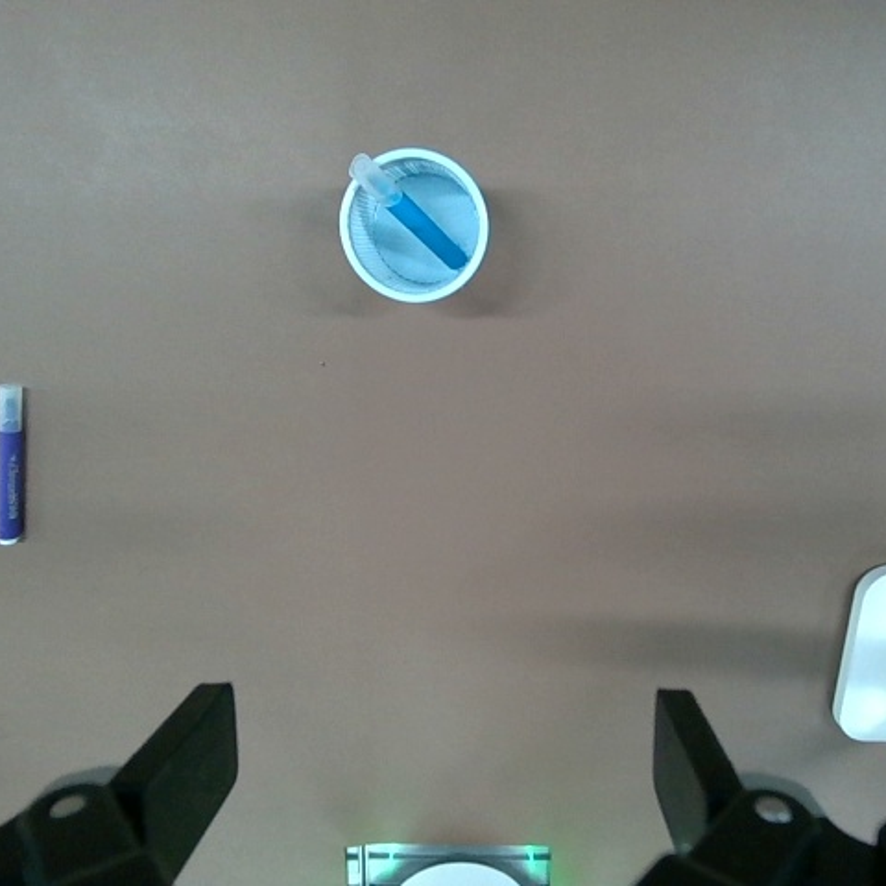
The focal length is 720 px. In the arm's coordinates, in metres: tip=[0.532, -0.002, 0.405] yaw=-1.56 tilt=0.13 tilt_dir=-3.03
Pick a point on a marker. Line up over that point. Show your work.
Marker: at (418, 222)
Where the gripper would land: (472, 395)
Error right in the image ≈ -0.032 m
Error up in the image ≈ 0.125 m
Image right, in the arm's axes = (cos(yaw), sin(yaw)) = (cos(-1.56), sin(-1.56)) = (0.011, -1.000)
Image up, in the arm's axes = (-sin(yaw), cos(yaw)) = (1.000, 0.011)
Move = error right × image right + error up × image up = -0.032 × (0.011, -1.000) + 0.125 × (1.000, 0.011) = (0.125, 0.033) m
Goal = tip + move = (0.532, -0.002) + (0.125, 0.033) = (0.657, 0.031) m
Length of the move = √(0.125² + 0.033²) = 0.129 m
Lined up to begin with (within 0.02 m)? 0.129 ≥ 0.02, so no
